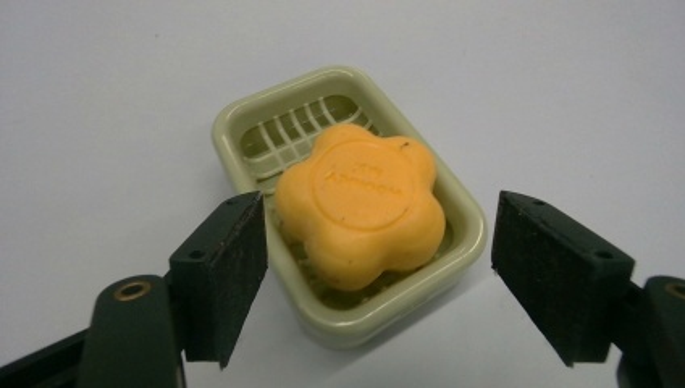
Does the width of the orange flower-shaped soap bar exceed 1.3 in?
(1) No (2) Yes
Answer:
(2)
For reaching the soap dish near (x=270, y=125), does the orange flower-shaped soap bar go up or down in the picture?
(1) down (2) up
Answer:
(2)
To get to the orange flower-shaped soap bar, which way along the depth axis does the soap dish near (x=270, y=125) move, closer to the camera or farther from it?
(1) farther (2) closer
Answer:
(2)
